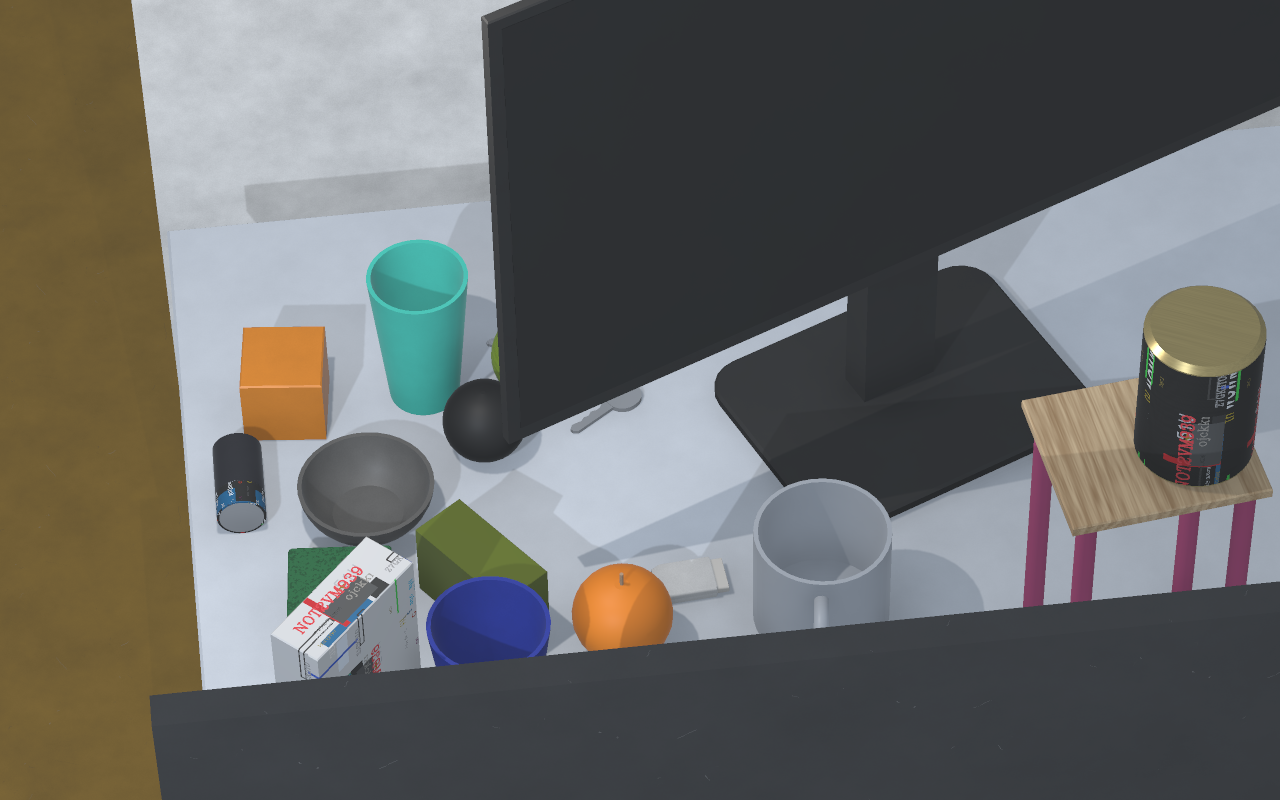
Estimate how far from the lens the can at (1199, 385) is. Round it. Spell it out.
three hundred five centimetres
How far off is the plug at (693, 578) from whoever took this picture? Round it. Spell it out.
three hundred thirty-five centimetres
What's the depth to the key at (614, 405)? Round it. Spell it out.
three hundred forty-six centimetres
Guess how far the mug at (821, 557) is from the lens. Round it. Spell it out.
three hundred thirty-seven centimetres
